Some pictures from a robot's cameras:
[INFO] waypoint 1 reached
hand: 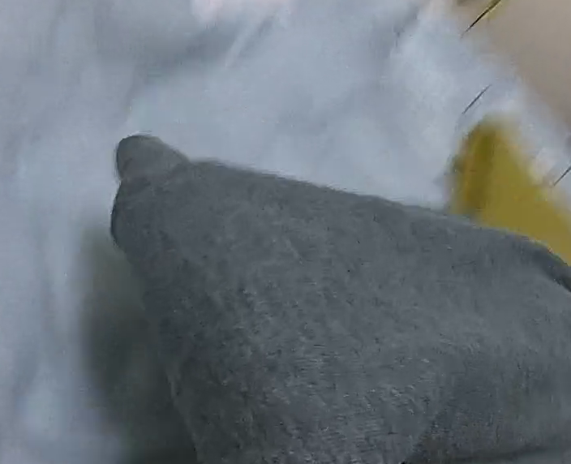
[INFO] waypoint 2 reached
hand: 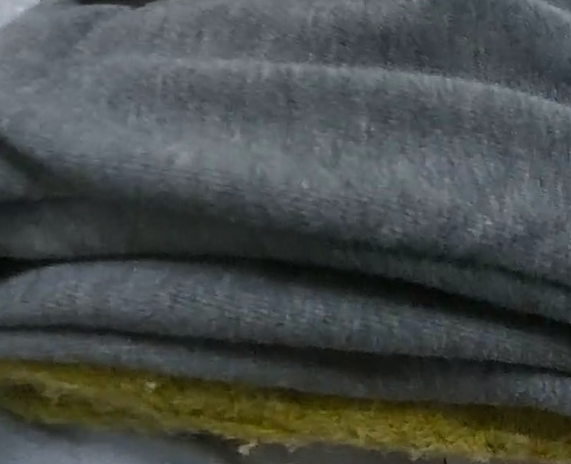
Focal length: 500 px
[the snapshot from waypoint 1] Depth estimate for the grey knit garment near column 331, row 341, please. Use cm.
10.8 cm.
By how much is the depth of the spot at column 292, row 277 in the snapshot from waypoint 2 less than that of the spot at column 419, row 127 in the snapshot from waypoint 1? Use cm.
40.7 cm.
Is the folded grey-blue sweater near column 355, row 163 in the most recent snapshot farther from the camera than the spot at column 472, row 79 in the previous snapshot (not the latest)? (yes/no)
No.
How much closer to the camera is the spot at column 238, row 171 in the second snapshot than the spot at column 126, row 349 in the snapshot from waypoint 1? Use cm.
10.1 cm.
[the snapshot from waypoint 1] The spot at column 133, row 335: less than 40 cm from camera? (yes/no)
Yes.
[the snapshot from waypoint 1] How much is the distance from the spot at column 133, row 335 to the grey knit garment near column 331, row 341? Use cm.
10.1 cm.
